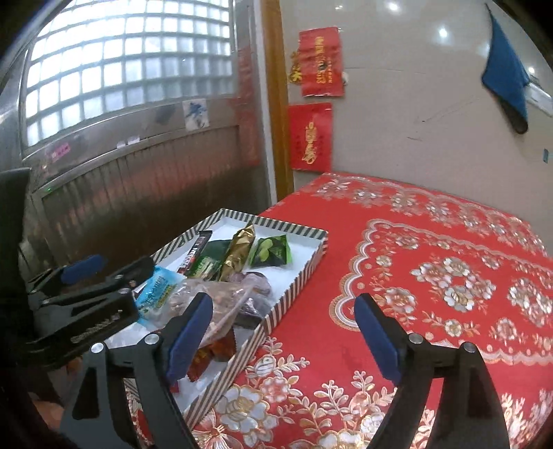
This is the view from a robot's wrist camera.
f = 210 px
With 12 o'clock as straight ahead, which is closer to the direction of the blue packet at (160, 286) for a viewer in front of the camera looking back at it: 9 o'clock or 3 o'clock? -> 3 o'clock
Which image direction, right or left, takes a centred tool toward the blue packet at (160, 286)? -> left
